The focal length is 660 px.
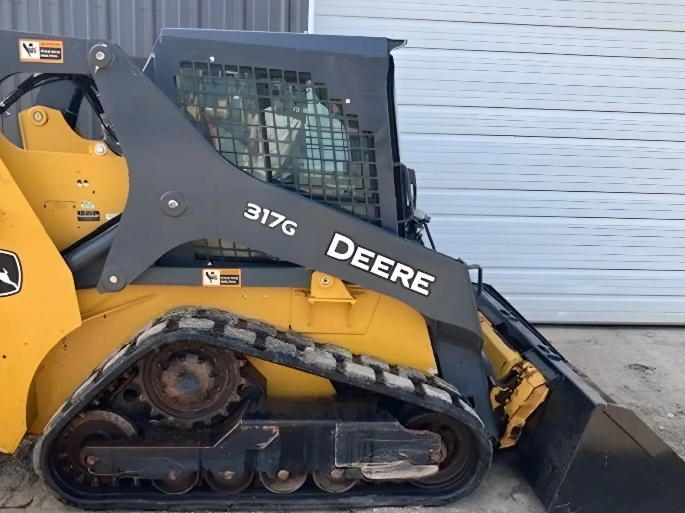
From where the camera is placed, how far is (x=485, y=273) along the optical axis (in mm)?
5986

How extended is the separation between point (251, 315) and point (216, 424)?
50 cm

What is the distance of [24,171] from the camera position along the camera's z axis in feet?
9.39

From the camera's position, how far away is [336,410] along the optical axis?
286 centimetres

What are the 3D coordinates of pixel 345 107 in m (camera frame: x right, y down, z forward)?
(0.01, -0.65, 2.88)

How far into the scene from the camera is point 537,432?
3.10 meters

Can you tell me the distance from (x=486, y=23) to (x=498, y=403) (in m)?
3.62

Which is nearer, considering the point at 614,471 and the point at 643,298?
the point at 614,471

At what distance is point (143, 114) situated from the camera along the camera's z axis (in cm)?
274

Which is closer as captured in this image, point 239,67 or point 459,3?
point 239,67

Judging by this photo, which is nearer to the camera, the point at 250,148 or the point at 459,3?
the point at 250,148

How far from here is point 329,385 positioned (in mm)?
2982

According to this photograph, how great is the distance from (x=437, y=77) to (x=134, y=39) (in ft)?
8.08

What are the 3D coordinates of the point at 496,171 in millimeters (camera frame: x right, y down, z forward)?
(1351, -742, 5804)

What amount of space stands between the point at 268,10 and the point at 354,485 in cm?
371

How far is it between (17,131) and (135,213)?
278cm

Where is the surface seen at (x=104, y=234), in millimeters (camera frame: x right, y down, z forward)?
(-1040, -96, 2865)

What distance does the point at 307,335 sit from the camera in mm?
3011

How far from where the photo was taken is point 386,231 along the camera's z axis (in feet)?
9.55

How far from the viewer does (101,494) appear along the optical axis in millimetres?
2773

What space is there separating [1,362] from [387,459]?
1.72m
